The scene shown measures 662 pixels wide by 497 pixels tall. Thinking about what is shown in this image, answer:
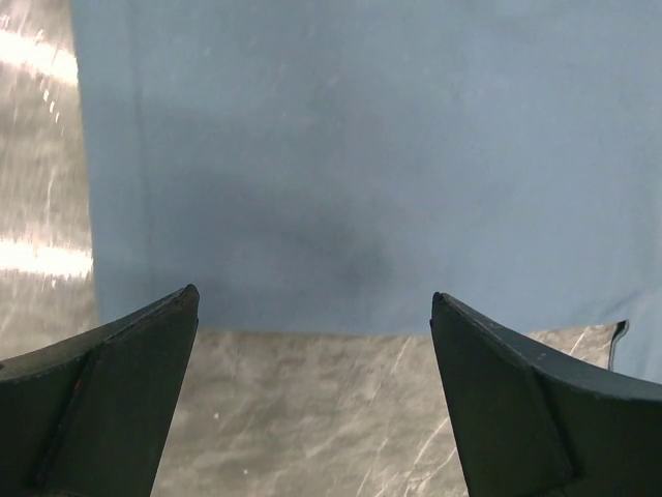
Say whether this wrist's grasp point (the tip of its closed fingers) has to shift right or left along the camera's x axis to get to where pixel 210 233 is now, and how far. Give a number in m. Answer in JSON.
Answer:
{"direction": "left", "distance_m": 0.053}

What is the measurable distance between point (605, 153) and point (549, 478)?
299mm

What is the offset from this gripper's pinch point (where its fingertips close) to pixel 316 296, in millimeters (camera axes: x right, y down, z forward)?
(-2, 8, 80)

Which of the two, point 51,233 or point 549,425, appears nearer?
point 549,425

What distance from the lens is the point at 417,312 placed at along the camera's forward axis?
0.260 meters

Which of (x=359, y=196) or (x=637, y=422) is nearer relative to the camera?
(x=637, y=422)

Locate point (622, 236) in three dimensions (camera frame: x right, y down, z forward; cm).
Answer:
(23.7, -1.2, 32.4)

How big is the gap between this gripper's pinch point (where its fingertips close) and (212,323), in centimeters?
8.4

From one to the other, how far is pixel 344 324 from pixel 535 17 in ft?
0.721

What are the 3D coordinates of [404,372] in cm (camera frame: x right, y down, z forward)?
(5.0, 8.0, 26.7)

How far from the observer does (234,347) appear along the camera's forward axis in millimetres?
217

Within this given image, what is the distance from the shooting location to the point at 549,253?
29.5 cm

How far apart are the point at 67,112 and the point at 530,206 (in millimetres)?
272

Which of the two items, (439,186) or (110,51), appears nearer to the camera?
(110,51)

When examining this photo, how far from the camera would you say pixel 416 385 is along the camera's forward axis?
0.274 meters

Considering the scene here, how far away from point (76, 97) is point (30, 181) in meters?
0.040

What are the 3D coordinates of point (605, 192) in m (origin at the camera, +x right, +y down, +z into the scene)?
(0.210, -0.045, 0.304)

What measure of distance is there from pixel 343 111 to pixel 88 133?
12.0 centimetres

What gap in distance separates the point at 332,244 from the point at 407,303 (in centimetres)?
6.6

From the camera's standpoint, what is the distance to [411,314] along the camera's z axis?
0.258m

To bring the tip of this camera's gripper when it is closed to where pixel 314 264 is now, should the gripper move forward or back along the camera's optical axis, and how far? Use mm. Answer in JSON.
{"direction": "forward", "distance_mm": 75}

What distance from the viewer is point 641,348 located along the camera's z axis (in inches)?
14.63

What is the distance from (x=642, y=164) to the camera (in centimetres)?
31.4

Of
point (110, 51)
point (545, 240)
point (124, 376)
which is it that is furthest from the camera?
point (545, 240)

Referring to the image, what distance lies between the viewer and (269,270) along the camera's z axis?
0.215m

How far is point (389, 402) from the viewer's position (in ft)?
0.880

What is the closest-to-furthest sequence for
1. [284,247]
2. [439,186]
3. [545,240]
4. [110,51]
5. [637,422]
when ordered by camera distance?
[637,422] → [110,51] → [284,247] → [439,186] → [545,240]
